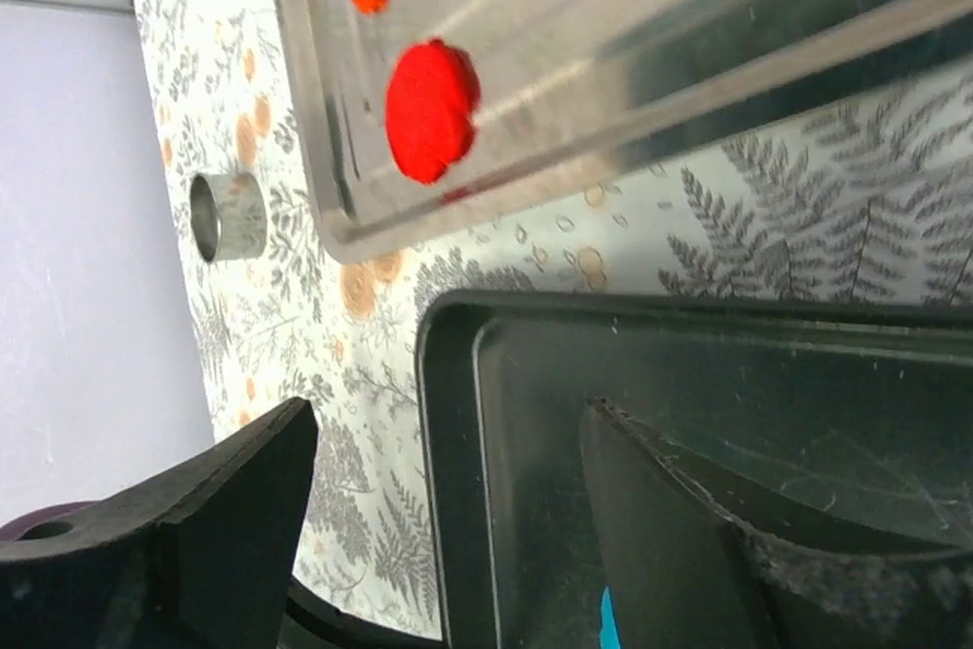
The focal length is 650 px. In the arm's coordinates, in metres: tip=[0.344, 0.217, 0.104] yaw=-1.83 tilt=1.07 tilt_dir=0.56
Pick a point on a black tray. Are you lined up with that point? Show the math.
Black tray: pixel (892, 413)
Going straight down, the gripper lands at: (695, 345)
Error right in the picture ~ 0.057 m
Error up in the picture ~ -0.007 m
Picture right, in the arm's axes = (cos(yaw), sin(yaw)) = (cos(-1.83), sin(-1.83)) = (-0.256, -0.967)
Picture up, in the arm's axes = (-sin(yaw), cos(yaw)) = (0.967, -0.256)
Move = error right * picture right + error up * picture up = 0.057 * (-0.256, -0.967) + (-0.007) * (0.967, -0.256) = (-0.021, -0.053) m
Goal = tip + move = (0.344, 0.217) + (-0.021, -0.053) = (0.323, 0.164) m
Distance to move = sqrt((-0.021)**2 + (-0.053)**2) = 0.057 m
Lined up (within 0.02 m)? 0.057 >= 0.02, so no
